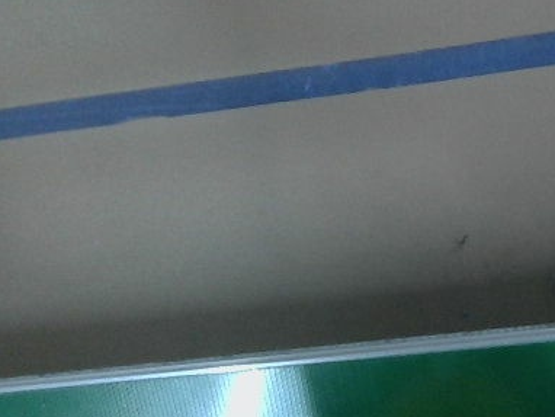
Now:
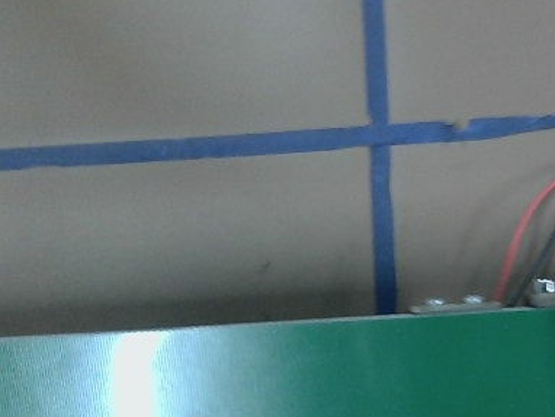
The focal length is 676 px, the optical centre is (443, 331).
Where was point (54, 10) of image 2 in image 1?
out of view
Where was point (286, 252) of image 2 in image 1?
[489, 220]
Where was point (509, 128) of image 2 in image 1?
out of view
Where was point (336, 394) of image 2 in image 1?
out of view
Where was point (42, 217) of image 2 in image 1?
[147, 190]
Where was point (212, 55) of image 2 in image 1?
out of view
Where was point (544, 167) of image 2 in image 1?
out of view
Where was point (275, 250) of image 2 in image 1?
[472, 219]
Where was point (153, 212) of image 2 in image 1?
[297, 175]
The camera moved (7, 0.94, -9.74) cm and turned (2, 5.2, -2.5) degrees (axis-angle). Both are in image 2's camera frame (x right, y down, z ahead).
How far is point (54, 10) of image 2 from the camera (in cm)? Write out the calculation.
Match in image 1: out of view, so can't triangulate
Depth by eye: about 31.3 cm
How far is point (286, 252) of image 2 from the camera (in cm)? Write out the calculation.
Match in image 1: (489, 220)
Lens distortion: small
With the camera's turn undone = (489, 220) rotated by (-2, -5.2, 2.5) degrees = (432, 245)
Parallax in x = 432 - 286 = 146 px
Pixels from centre = 432 - 443 = -11 px
Depth = (focal length * move right - pixels from centre * move ahead) / parallax = (676 * 7 - (-11) * (-9.74)) / 146 = (4732 - 107.14) / 146 = 4624.86 / 146 = 31.7 cm
